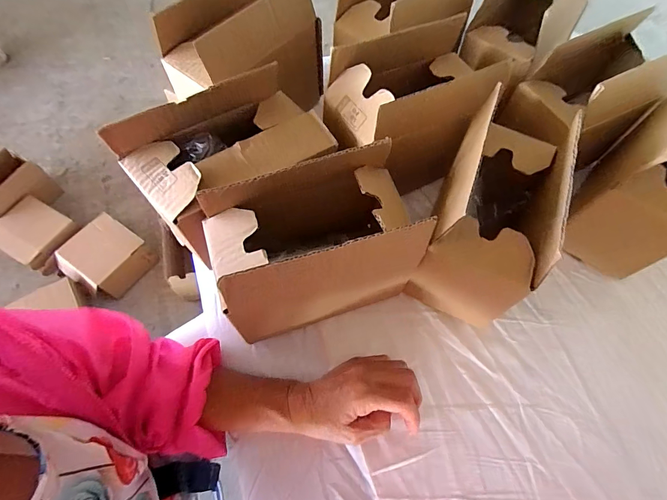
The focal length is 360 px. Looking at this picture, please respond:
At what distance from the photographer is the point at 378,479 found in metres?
0.340

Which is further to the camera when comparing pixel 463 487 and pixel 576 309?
pixel 576 309

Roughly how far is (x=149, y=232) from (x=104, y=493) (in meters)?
0.973

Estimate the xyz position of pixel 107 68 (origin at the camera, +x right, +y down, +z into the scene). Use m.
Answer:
(-0.862, -0.693, 1.373)

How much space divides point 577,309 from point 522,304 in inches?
2.64

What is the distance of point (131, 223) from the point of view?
1145 mm

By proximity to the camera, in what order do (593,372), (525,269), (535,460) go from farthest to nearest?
(593,372), (535,460), (525,269)

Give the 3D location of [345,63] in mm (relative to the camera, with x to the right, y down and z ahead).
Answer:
(13, -198, 384)

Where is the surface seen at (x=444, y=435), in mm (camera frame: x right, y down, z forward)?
(111, 186, 361)

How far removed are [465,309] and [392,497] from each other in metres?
0.193

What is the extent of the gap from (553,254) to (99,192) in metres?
1.287

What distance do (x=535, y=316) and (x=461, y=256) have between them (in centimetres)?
17.7

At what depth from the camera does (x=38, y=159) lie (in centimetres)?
113.0

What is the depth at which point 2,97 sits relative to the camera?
1213 millimetres

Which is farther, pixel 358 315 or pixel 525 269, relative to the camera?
pixel 358 315

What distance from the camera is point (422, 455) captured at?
35.1cm

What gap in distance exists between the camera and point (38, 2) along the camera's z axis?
4.405 ft

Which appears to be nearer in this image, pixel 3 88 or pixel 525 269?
pixel 525 269

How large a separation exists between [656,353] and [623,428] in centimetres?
9.9

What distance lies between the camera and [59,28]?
1.345m

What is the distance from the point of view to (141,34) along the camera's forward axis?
1416 millimetres

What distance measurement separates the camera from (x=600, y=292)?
44.0 centimetres

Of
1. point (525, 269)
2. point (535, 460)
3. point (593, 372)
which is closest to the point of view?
point (525, 269)
